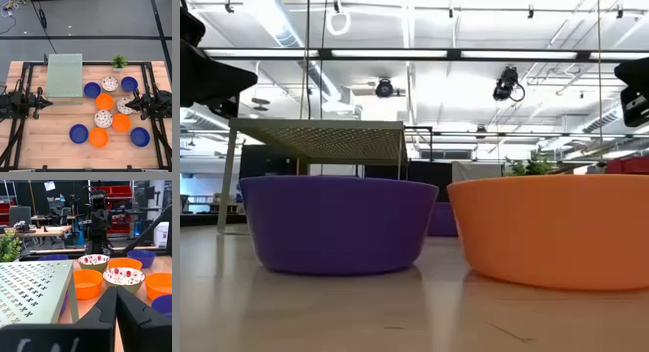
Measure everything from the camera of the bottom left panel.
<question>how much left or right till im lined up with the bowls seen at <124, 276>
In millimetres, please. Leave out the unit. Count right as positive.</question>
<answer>+57</answer>
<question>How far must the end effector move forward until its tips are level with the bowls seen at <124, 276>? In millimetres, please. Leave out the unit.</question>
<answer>349</answer>
